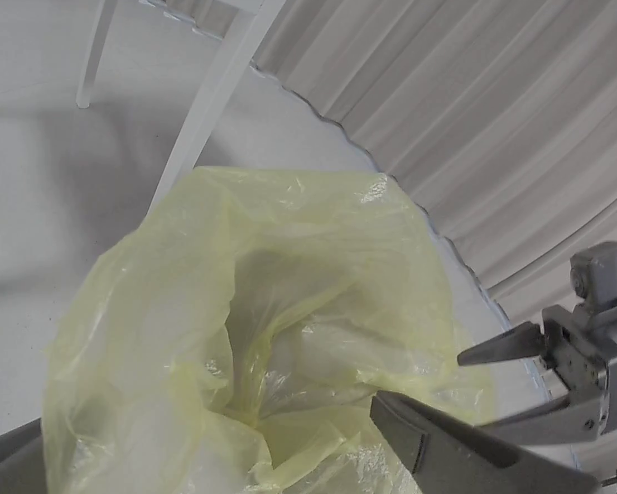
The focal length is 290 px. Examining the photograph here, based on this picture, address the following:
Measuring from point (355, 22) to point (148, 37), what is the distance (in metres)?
0.866

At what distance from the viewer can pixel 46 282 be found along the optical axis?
0.268 m

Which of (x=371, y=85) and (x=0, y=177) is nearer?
(x=0, y=177)

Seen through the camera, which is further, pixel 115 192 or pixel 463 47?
pixel 463 47

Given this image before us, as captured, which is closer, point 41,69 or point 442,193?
point 41,69

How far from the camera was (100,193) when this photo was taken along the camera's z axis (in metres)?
0.395

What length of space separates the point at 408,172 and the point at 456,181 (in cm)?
23.0

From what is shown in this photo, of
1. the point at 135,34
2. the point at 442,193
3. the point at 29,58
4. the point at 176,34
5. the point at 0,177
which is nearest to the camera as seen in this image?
the point at 0,177

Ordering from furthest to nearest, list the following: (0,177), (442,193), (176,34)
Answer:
(442,193)
(176,34)
(0,177)

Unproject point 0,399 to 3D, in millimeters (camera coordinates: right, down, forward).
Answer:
(-315, 168, 167)

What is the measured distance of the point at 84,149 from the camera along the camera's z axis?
1.364 ft

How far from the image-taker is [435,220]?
1.454m

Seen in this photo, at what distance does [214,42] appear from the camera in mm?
1256

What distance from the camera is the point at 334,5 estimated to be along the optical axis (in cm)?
105.9

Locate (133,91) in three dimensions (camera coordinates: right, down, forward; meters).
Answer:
(-0.433, -0.417, 0.604)

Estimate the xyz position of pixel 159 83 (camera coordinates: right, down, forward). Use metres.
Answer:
(-0.410, -0.491, 0.700)

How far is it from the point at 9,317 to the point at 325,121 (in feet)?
4.635

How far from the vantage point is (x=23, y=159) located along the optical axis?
12.60 inches

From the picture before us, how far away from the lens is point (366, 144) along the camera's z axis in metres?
1.373

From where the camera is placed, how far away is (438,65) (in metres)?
1.097

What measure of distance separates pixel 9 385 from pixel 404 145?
4.803 ft

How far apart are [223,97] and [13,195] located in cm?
35.6

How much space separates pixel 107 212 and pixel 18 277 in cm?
17.7
